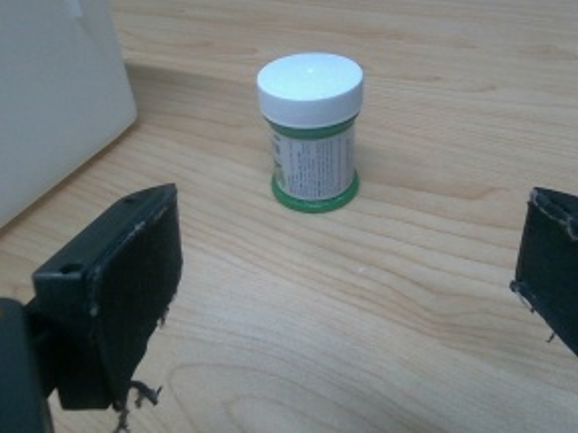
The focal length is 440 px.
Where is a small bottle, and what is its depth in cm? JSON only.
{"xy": [311, 83], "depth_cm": 15.9}
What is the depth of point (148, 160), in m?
0.223
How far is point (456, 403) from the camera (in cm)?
12.2
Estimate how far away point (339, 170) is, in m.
0.178
